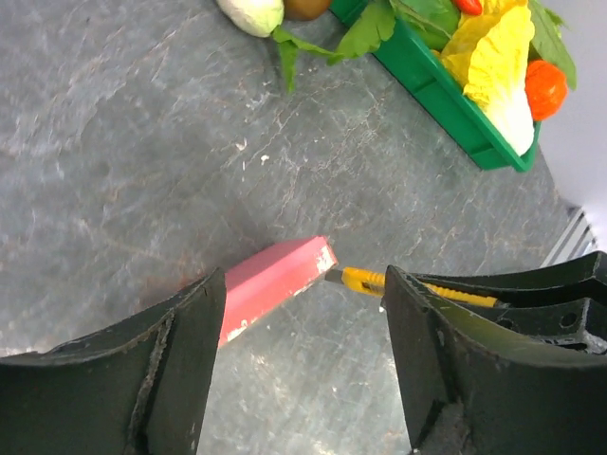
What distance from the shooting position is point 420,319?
0.331 feet

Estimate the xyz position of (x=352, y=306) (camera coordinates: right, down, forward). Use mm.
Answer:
(44, 81, 385)

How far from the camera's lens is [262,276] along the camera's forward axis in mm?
250

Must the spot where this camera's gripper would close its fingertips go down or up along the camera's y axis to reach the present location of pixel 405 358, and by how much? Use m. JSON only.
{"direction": "down", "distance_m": 0.022}

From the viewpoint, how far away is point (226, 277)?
29.3 centimetres

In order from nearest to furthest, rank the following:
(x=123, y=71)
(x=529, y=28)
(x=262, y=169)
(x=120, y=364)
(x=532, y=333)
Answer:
(x=120, y=364), (x=532, y=333), (x=123, y=71), (x=262, y=169), (x=529, y=28)

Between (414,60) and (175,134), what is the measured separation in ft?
0.91

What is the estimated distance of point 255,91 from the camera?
35.4 centimetres

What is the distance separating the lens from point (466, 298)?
22.2 centimetres

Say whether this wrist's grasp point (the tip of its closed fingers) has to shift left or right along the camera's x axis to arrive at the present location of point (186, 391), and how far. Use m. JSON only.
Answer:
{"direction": "left", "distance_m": 0.031}

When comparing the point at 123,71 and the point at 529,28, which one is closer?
the point at 123,71

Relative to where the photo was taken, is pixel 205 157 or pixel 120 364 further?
pixel 205 157

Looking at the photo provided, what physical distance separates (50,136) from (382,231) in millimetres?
318

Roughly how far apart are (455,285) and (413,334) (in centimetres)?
13.8

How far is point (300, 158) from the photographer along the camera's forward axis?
37.2 centimetres

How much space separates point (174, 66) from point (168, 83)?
0.02 m

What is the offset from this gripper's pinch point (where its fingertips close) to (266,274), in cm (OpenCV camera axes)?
(-2.7, 1.2, 10.2)

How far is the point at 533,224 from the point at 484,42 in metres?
0.34

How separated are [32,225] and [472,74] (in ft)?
1.39

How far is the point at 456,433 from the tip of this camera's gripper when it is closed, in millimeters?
82

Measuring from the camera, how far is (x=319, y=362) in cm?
35.6

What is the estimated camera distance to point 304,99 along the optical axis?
1.260 ft

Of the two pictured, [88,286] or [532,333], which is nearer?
[532,333]

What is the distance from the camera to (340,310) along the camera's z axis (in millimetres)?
376

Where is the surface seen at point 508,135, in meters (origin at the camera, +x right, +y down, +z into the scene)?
(0.252, -0.118, 0.466)

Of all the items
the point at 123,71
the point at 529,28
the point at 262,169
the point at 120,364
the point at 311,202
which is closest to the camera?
the point at 120,364

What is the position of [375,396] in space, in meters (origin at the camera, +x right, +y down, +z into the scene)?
(0.069, 0.176, 0.387)
